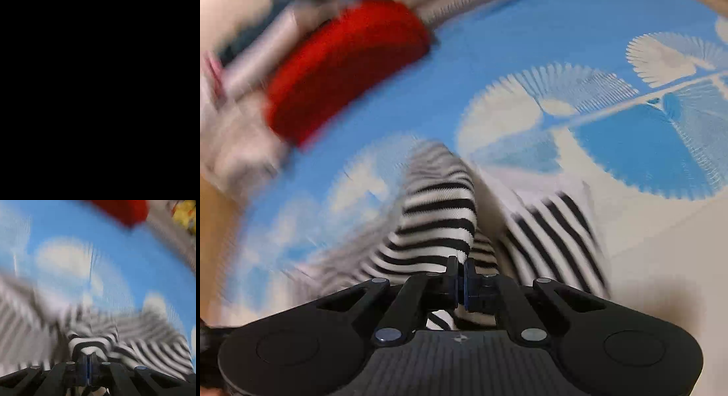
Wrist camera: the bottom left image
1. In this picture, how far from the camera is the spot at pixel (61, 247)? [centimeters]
35.7 cm
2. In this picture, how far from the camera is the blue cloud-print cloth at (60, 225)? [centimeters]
40.4 cm
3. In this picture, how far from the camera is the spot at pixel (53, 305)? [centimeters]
26.7 cm
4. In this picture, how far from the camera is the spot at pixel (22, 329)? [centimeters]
21.5 cm
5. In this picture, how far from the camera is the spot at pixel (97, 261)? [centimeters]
40.6 cm
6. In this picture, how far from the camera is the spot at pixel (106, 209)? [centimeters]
58.6 cm
